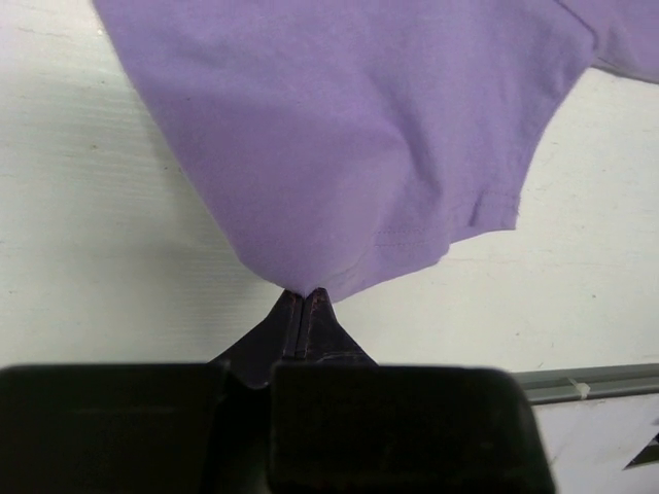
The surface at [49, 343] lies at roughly 19.6 centimetres from the camera.
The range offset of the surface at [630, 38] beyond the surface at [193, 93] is 3.2 centimetres.
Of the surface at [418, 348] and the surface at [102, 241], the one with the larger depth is the surface at [418, 348].
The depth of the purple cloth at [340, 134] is 17.8 centimetres.
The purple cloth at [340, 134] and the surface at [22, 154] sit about 12.8 centimetres from each other.
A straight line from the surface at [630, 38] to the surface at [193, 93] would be 20.3 centimetres long.
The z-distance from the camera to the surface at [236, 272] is 20.3 centimetres.
